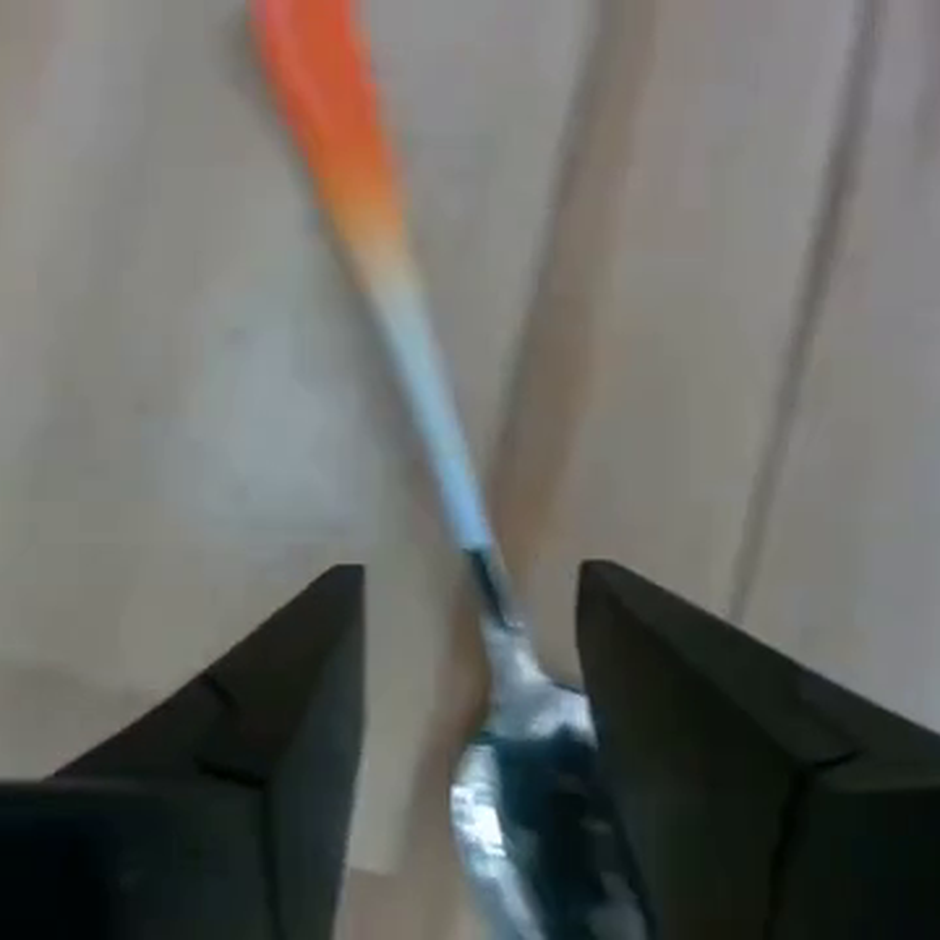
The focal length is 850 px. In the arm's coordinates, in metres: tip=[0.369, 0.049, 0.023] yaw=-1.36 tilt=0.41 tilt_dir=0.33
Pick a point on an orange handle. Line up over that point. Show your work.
Orange handle: at (338, 108)
Where the gripper would land: (482, 583)
Offset right in the picture ≈ -0.024 m
Offset up in the picture ≈ 0.078 m
Picture right, in the arm's axes = (cos(yaw), sin(yaw)) = (cos(-1.36), sin(-1.36)) = (0.209, -0.978)
Picture up, in the arm's axes = (-sin(yaw), cos(yaw)) = (0.978, 0.209)
Move = offset right × picture right + offset up × picture up = -0.024 × (0.209, -0.978) + 0.078 × (0.978, 0.209) = (0.071, 0.040) m
New position = tip + move = (0.369, 0.049) + (0.071, 0.040) = (0.440, 0.089) m
Length of the move = √(0.071² + 0.040²) = 0.081 m
Lined up before the move (within 0.02 m)? 0.081 ≥ 0.02, so no
